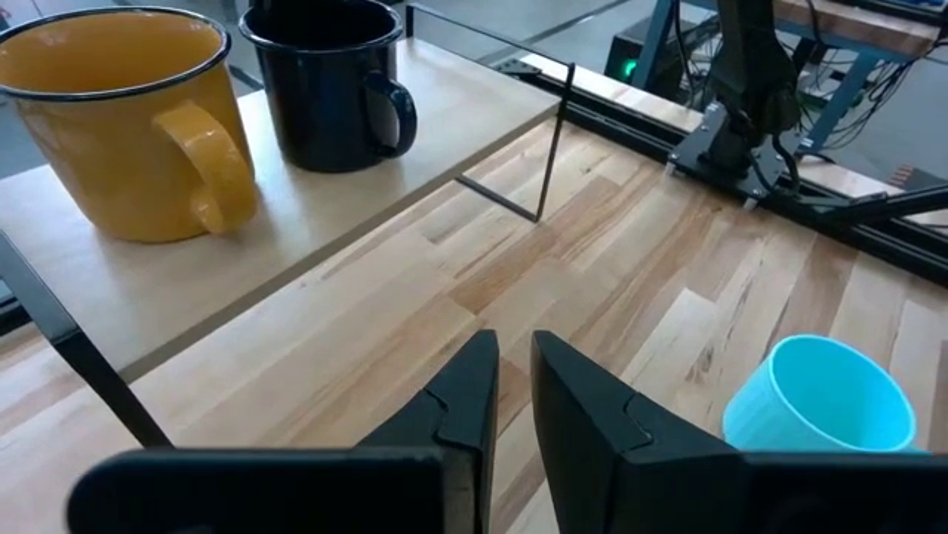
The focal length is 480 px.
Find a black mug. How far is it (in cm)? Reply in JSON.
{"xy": [341, 103], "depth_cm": 31.0}
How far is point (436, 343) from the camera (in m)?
0.431
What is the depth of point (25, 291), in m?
0.213
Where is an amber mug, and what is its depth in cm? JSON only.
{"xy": [134, 175], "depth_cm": 24.4}
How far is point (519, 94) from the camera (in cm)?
45.5
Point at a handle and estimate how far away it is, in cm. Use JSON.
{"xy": [225, 195], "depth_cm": 24.4}
